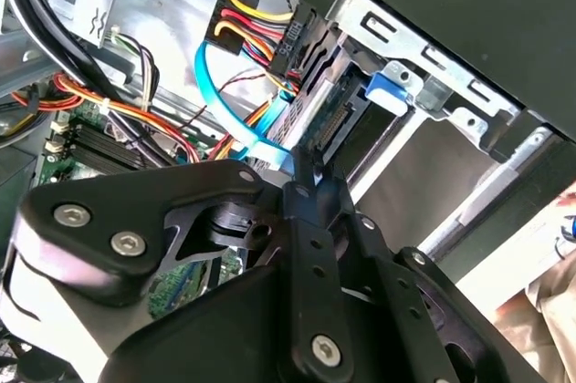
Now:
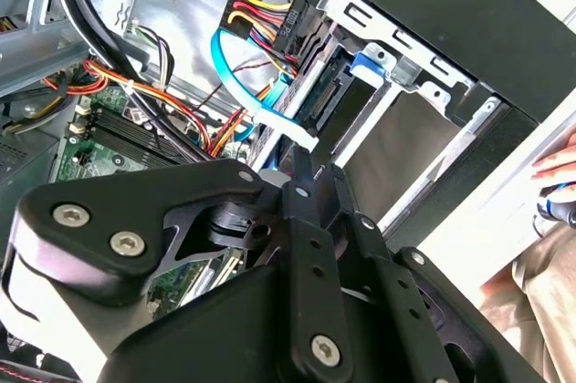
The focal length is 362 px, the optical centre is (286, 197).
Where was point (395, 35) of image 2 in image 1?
[425, 52]
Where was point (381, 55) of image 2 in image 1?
[404, 76]
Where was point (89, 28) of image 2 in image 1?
[54, 40]
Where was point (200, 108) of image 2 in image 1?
[191, 123]
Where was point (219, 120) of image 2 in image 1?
[213, 137]
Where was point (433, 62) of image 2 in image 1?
[470, 86]
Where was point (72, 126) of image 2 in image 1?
[48, 144]
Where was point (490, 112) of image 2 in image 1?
[538, 145]
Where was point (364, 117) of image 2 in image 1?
[381, 147]
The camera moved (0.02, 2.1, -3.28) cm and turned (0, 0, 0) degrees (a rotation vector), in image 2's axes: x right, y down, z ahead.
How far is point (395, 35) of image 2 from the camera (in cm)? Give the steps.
Same point in image 1: (425, 52)
Lens distortion: small
With the camera's turn undone = (425, 52) rotated by (0, 0, 0) degrees = (425, 52)
Shift in x = 425 - 395 = 30 px
Pixels from centre = 425 - 286 = 139 px
Depth = (focal length * move right - pixels from centre * move ahead) / shift = (362 * 0.02 - 139 * (-3.28)) / 30 = (7.24 - (-455.92)) / 30 = 463.16 / 30 = 15.4 cm
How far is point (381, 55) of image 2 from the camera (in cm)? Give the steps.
Same point in image 1: (404, 76)
Lens distortion: small
With the camera's turn undone = (404, 76) rotated by (0, 0, 0) degrees = (404, 76)
Shift in x = 404 - 381 = 23 px
Pixels from centre = 404 - 286 = 118 px
Depth = (focal length * move right - pixels from centre * move ahead) / shift = (362 * 0.02 - 118 * (-3.28)) / 23 = (7.24 - (-387.04)) / 23 = 394.28 / 23 = 17.1 cm
